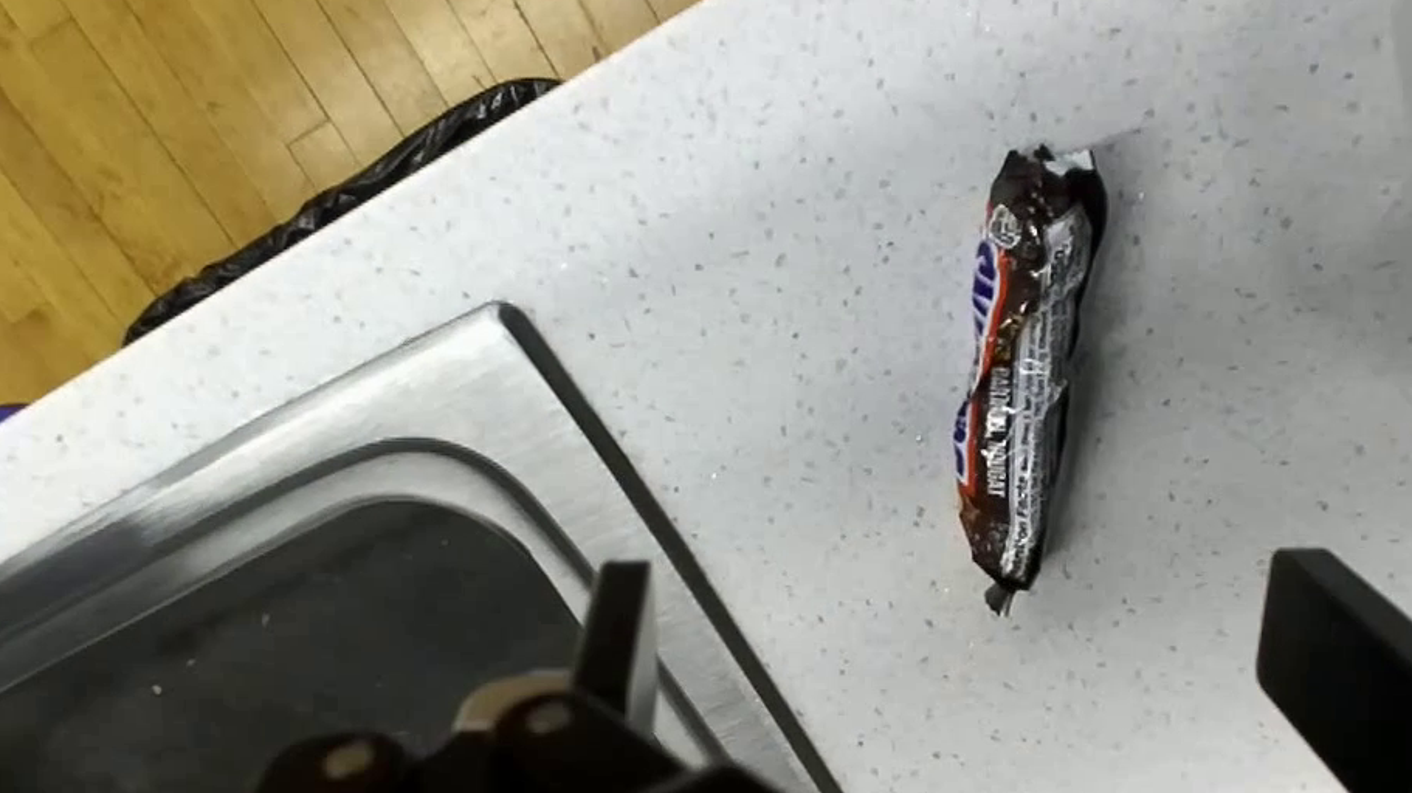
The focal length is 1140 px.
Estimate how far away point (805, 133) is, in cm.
32.4
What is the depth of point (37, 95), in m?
1.239
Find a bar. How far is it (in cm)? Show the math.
Location: (1025, 377)
Opposite edges: (982, 571), (1055, 154)
Apparent span = sqrt((1055 - 982)^2 + (571 - 154)^2) = 423 px
Real span ≈ 12.1 cm
Depth = focal length * real span / apparent span = 1140 * 12.1 / 423 = 32.6 cm
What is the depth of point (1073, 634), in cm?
38.0
